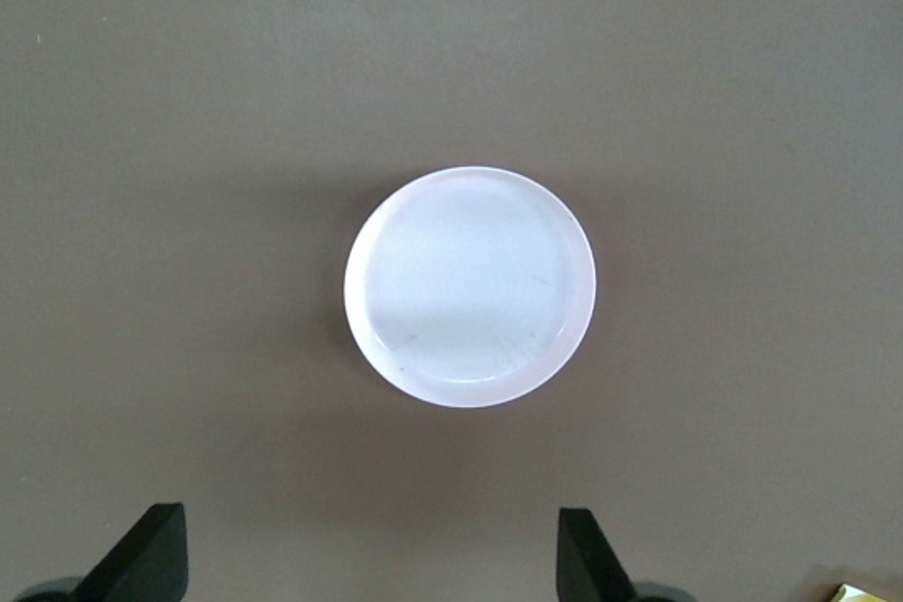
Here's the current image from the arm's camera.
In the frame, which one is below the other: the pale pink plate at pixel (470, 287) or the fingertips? The fingertips
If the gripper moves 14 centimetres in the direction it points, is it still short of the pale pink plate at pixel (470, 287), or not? Yes
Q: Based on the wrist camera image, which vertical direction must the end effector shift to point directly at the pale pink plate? Up
